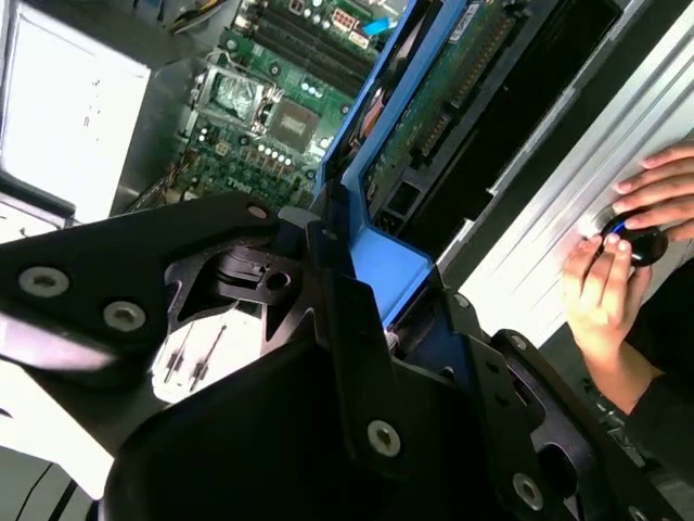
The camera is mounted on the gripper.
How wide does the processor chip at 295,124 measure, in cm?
Approximately 4.0 cm.
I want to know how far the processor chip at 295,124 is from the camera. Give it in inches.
Roughly 16.5 in.
